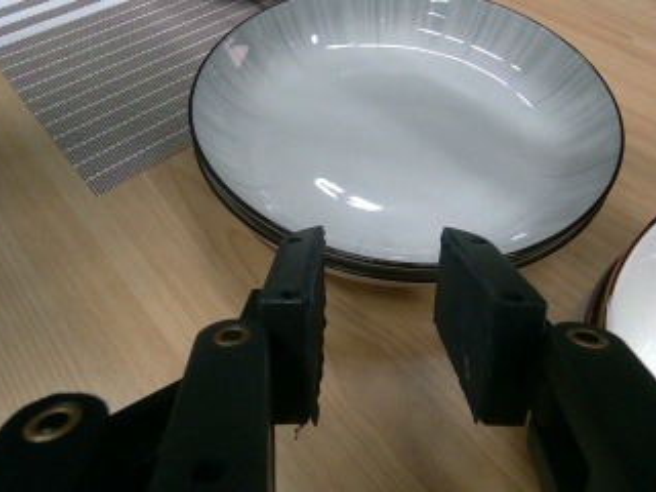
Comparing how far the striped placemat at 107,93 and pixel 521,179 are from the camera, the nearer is pixel 521,179.
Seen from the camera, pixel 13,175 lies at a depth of eight inches.
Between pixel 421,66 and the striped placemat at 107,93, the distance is seven inches.
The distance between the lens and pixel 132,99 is ten inches.
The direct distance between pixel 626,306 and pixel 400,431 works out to three inches.
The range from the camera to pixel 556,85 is eight inches.
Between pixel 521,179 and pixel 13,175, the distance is nine inches.
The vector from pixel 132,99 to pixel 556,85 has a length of nine inches.
